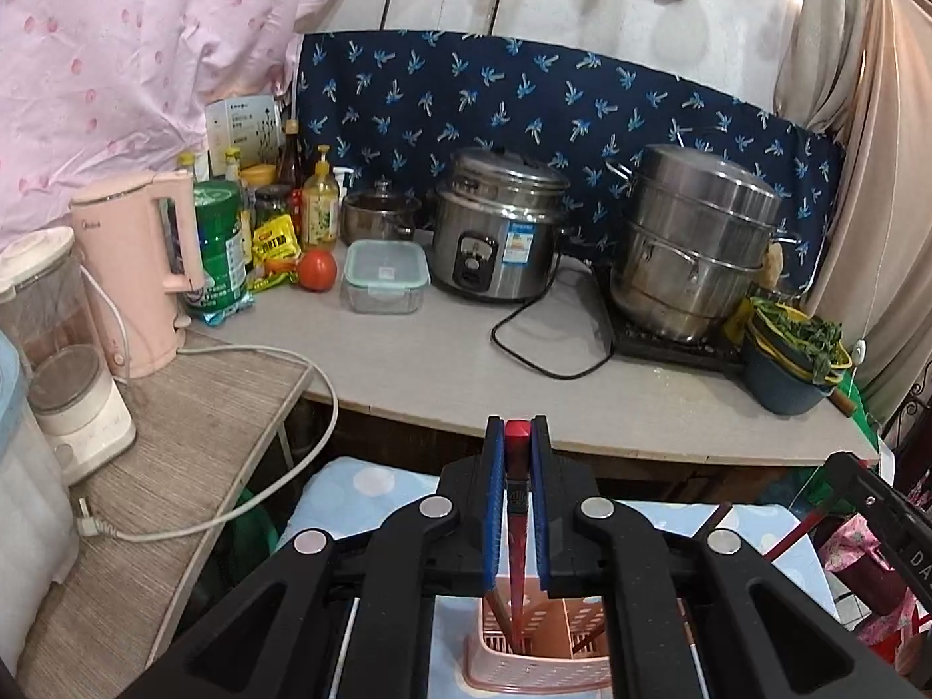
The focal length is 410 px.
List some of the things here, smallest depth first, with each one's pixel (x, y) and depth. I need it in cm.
1. green can: [218, 202], 45.7 cm
2. yellow sauce bottle: [232, 153], 56.4 cm
3. stainless steel steamer pot: [698, 226], 59.1 cm
4. glass food container: [380, 276], 64.4 cm
5. red tomato: [317, 268], 66.6 cm
6. silver rice cooker: [500, 218], 67.9 cm
7. yellow sauce bottle: [320, 194], 75.8 cm
8. small metal pot: [382, 213], 82.5 cm

